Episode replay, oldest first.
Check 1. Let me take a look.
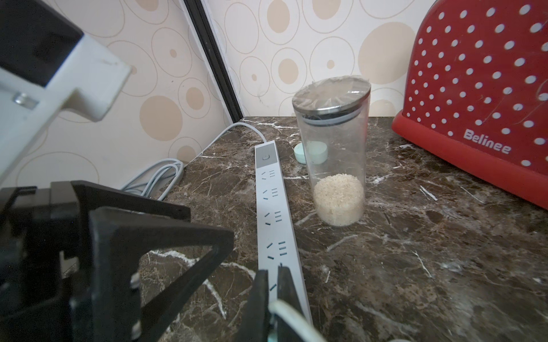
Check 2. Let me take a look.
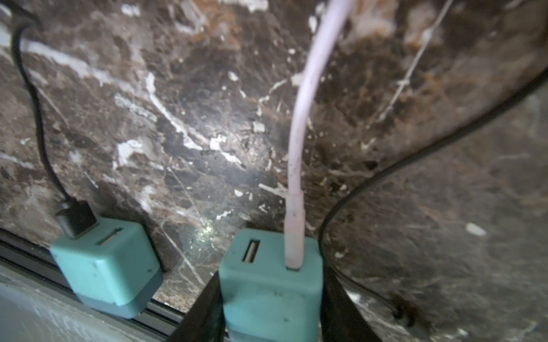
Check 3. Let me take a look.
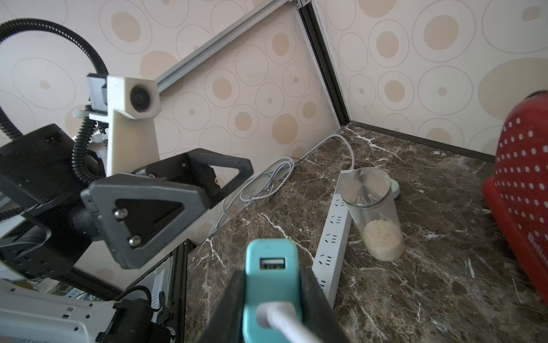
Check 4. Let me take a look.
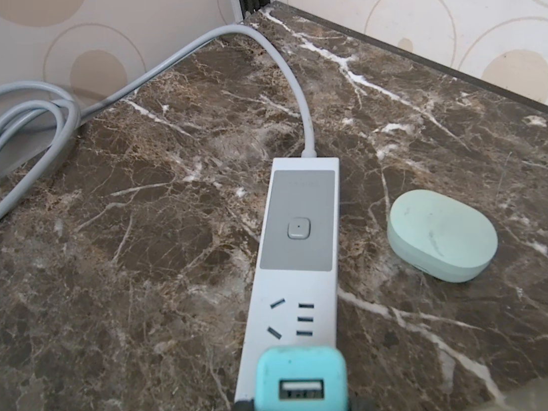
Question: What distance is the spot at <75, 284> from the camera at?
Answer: I'd estimate 0.226 m.

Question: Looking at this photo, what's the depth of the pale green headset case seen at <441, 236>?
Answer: It's about 0.176 m away.

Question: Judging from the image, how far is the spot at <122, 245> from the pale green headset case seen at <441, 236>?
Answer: I'd say 0.205 m.

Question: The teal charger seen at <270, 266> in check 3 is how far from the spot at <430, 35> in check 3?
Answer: Around 0.511 m.

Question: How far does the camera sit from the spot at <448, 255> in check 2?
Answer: That's 0.076 m.

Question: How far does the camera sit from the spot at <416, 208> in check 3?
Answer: Depth: 0.371 m.

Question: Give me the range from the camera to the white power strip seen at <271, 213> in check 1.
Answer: 0.251 m or so.

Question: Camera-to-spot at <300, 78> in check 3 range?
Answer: Its depth is about 0.655 m.

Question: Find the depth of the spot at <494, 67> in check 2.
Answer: 0.050 m from the camera.

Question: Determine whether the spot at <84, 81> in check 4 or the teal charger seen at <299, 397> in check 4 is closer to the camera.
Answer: Going with the teal charger seen at <299, 397> in check 4.

